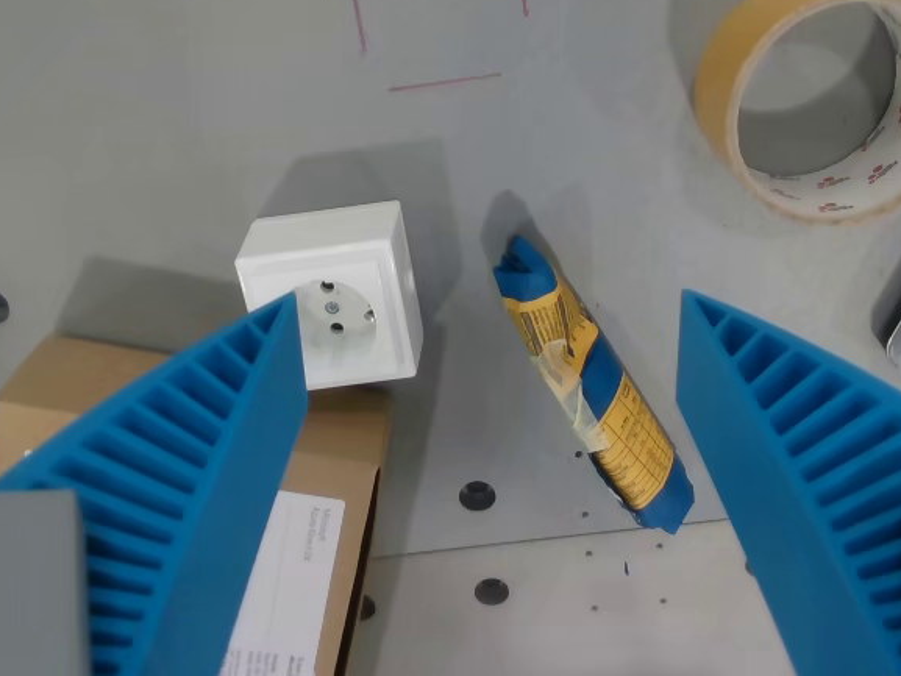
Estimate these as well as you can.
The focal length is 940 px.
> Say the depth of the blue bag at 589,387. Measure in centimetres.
40.5 centimetres
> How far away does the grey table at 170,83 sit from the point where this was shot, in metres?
0.375 metres
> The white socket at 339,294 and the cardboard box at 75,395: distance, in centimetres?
11.4 centimetres
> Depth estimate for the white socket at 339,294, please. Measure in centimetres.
37.9 centimetres
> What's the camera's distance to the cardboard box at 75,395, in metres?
0.383 metres
